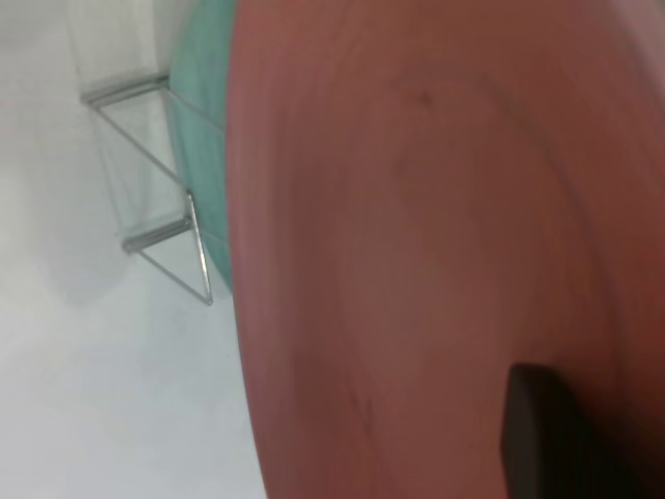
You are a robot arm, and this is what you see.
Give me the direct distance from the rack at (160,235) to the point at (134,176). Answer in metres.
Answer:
0.041 m
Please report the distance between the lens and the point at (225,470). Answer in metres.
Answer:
0.492 m
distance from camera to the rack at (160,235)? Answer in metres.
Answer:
0.376 m
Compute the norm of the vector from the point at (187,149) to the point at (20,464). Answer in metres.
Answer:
0.213 m
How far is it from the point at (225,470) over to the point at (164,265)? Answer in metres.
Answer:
0.193 m
